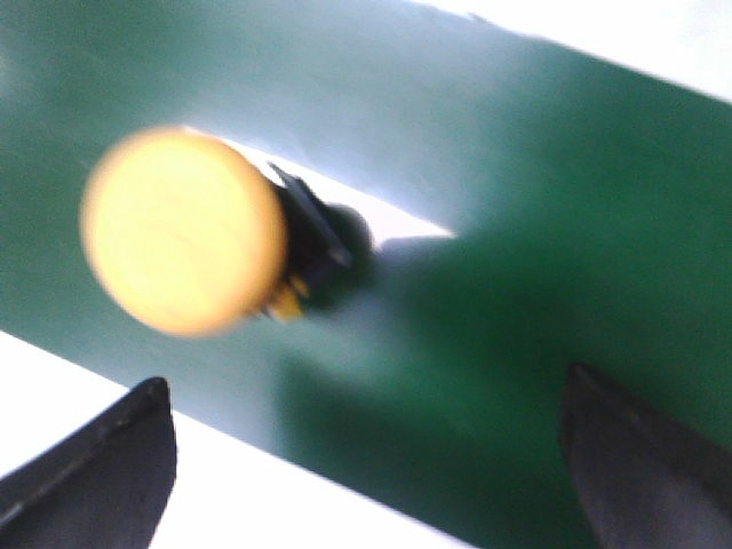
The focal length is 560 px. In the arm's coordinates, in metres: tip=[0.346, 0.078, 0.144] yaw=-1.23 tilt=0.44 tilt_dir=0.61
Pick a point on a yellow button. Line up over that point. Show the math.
Yellow button: pixel (184, 233)
Going straight down, the gripper lands at: (399, 375)
Offset right in the image: about -0.033 m
Offset up in the image: about 0.037 m
Image right, in the arm's axes = (cos(yaw), sin(yaw)) = (cos(-1.23), sin(-1.23)) = (0.334, -0.942)
Image up, in the arm's axes = (-sin(yaw), cos(yaw)) = (0.942, 0.334)
Move = offset right * image right + offset up * image up = -0.033 * (0.334, -0.942) + 0.037 * (0.942, 0.334) = (0.024, 0.043) m
New position = tip + move = (0.346, 0.078) + (0.024, 0.043) = (0.370, 0.121) m
Distance to move = sqrt(0.024^2 + 0.043^2) = 0.049 m
Lined up to begin with (within 0.02 m)? 0.049 >= 0.02, so no
